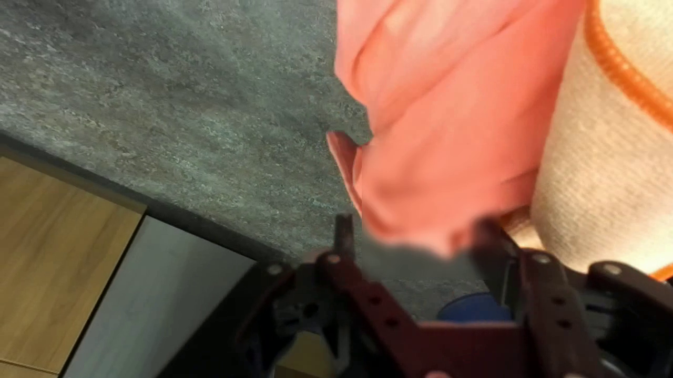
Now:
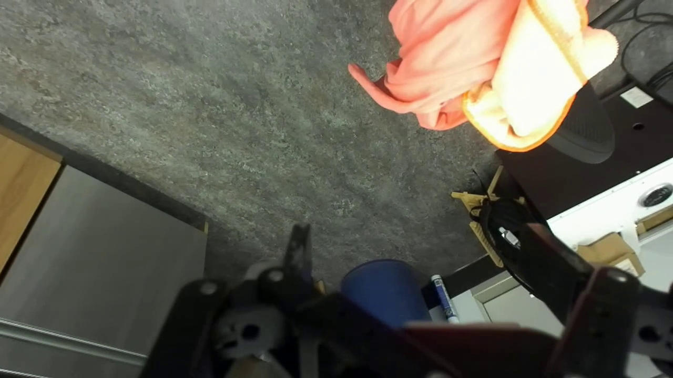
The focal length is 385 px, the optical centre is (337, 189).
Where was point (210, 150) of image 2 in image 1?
[278, 188]
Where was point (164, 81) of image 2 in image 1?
[224, 126]
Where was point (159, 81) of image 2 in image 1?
[219, 126]
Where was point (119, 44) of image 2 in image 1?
[178, 97]
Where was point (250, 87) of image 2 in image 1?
[308, 122]
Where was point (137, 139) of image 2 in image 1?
[208, 184]
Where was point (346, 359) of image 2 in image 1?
on the gripper
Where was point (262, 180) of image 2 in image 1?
[335, 214]
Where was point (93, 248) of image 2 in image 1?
[167, 299]
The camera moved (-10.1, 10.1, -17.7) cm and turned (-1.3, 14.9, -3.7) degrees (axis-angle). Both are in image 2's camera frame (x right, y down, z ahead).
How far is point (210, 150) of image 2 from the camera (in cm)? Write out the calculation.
In image 1: (278, 188)
Lens distortion: small
With the camera's turn undone = (278, 188) rotated by (1.3, -14.9, 3.7) degrees = (169, 171)
Shift in x = 169 - 210 = -41 px
Pixels from centre = 169 - 337 = -168 px
Depth = (focal length * move right - pixels from centre * move ahead) / shift = (385 * (-10.1) - (-168) * (-17.7)) / (-41) = (-3888.5 - 2973.6) / (-41) = -6862.1 / (-41) = 167.4 cm
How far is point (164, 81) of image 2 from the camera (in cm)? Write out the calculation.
In image 1: (224, 126)
Lens distortion: small
With the camera's turn undone = (224, 126) rotated by (1.3, -14.9, 3.7) degrees = (108, 97)
Shift in x = 108 - 164 = -56 px
Pixels from centre = 108 - 337 = -229 px
Depth = (focal length * move right - pixels from centre * move ahead) / shift = (385 * (-10.1) - (-229) * (-17.7)) / (-56) = (-3888.5 - 4053.3) / (-56) = -7941.8 / (-56) = 141.8 cm
